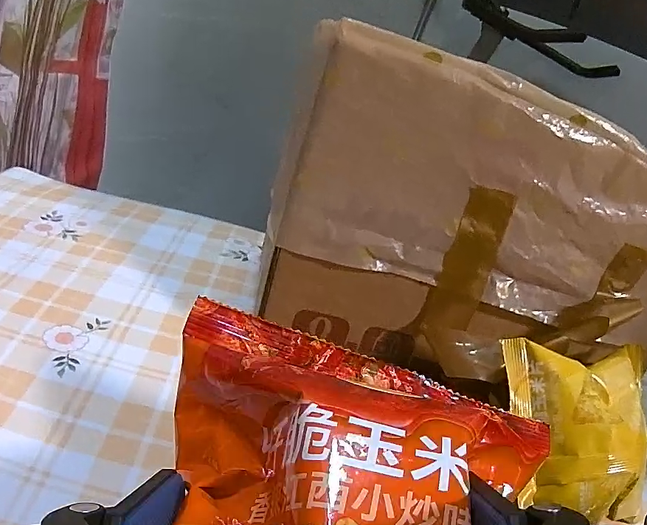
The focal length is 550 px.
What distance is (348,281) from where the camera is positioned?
328 millimetres

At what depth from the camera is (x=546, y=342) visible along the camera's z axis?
33.9 cm

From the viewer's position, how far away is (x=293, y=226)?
0.31 meters

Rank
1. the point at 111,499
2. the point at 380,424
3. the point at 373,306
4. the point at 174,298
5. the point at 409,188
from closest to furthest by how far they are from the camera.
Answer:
the point at 380,424 → the point at 111,499 → the point at 409,188 → the point at 373,306 → the point at 174,298

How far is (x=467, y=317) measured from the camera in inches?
13.14

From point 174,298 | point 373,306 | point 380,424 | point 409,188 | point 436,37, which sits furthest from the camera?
point 436,37

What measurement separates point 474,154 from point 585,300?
128 mm

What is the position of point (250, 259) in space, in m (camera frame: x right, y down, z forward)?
(-0.068, -0.003, 0.509)

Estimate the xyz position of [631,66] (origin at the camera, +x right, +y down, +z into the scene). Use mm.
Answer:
(852, -581, 1297)

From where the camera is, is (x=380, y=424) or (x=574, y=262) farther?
(x=574, y=262)

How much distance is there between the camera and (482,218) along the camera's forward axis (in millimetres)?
312

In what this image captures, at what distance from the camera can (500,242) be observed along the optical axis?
317mm

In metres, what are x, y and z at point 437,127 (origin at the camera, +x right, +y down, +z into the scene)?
(0.062, -0.075, 0.290)

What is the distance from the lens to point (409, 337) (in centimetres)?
34.3

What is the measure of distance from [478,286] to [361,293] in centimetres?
7.2

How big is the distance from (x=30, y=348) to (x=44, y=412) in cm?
6.0

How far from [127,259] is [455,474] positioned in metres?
0.38

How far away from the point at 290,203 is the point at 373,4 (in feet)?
4.80

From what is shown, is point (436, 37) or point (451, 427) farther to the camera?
point (436, 37)

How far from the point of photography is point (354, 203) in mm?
308

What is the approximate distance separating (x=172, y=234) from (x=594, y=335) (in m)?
0.38

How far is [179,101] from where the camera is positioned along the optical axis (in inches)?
48.41
